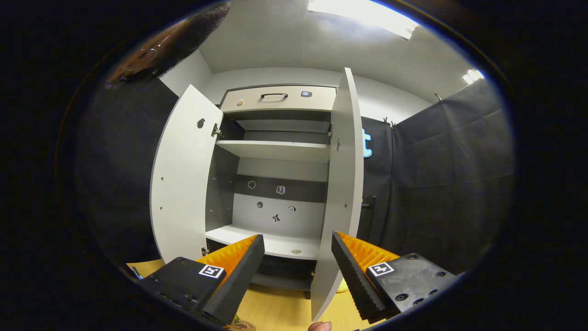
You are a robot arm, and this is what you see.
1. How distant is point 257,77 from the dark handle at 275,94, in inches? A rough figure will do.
Straight line: 62 inches.
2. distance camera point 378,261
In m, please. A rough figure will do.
The depth is 0.07 metres.
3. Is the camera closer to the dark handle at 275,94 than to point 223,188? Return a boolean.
true
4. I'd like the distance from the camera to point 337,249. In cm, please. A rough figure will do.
Its depth is about 11 centimetres.
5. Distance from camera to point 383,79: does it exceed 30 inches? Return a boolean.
true
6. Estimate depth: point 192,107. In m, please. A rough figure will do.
It's 0.33 metres away.
